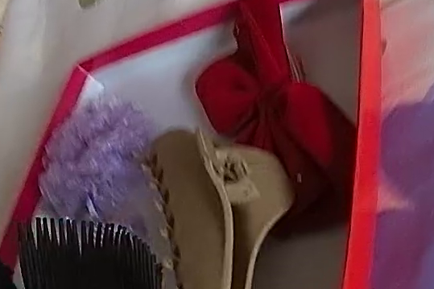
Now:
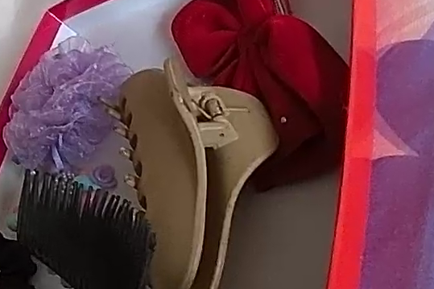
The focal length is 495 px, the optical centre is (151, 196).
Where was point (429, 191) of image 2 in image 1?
[425, 240]
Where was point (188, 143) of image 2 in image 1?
[215, 200]
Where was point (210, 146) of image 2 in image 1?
[235, 203]
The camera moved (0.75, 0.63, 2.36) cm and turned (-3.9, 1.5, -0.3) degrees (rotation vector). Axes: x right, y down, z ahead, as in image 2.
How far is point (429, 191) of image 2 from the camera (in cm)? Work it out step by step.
In image 1: (425, 240)
Lens distortion: too large to triangulate
Depth ≈ 13.2 cm
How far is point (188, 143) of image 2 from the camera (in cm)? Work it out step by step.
In image 1: (215, 200)
Lens distortion: small
Corrected for the turn = (215, 200) rotated by (3.9, -1.5, 0.3) degrees = (202, 167)
Parallax in y = 167 - 143 = 24 px
Pixels from centre = 167 - 196 = -29 px
Depth = (focal length * move down - pixels from centre * move ahead) / parallax = (495 * 0.63 - (-29) * 2.36) / 24 = (311.85 - (-68.44)) / 24 = 380.29 / 24 = 15.8 cm
